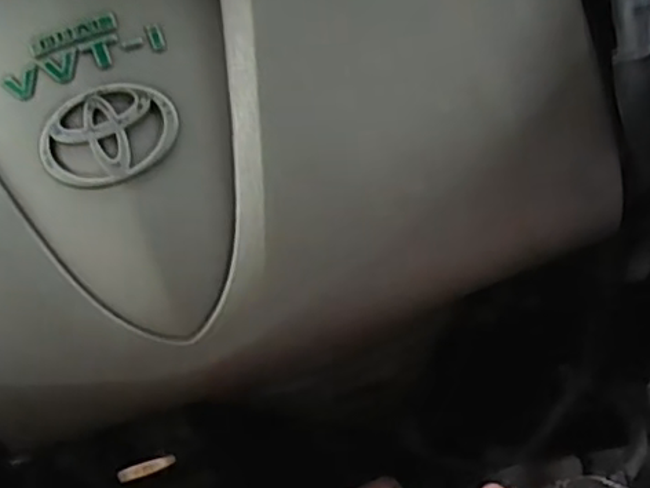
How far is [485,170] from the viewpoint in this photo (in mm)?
399

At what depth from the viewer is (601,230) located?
1.425ft

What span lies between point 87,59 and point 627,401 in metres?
0.438

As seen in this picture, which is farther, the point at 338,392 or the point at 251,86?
the point at 338,392

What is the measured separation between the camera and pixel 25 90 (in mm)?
386

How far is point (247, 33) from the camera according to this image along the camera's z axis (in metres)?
0.389

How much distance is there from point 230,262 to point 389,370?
0.243 m

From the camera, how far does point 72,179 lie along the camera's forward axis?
1.284 feet

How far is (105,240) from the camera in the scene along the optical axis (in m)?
0.395

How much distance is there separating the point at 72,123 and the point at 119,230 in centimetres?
5.7

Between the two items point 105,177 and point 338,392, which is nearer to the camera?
point 105,177

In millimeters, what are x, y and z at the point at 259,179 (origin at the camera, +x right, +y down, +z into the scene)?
(-33, -32, 394)

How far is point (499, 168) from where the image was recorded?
400mm

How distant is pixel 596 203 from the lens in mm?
419

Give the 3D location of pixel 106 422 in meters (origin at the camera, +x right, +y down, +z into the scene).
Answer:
(-0.124, 0.100, 0.437)

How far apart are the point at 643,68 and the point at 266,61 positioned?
0.571 ft

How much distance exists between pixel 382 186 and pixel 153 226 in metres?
0.115

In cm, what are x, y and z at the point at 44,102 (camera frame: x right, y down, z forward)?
(-13.9, -7.0, 38.8)

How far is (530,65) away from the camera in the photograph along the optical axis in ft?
1.270

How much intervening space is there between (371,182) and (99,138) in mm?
135
